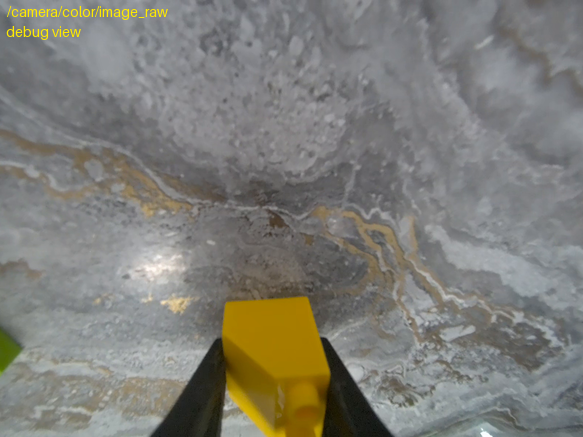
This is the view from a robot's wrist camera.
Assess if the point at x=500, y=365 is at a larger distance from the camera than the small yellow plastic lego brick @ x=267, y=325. Yes
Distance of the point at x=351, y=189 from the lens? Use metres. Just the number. 0.081
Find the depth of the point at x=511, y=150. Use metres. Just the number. 0.085
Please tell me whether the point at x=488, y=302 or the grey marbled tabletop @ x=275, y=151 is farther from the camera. point at x=488, y=302
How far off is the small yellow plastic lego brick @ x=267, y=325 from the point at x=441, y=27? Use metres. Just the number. 0.095
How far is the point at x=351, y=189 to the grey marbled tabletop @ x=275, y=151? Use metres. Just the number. 0.028
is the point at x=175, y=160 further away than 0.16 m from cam No
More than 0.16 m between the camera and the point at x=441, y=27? No
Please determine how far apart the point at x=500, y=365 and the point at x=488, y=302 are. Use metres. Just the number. 0.046
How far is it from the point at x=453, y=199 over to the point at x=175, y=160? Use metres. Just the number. 0.092
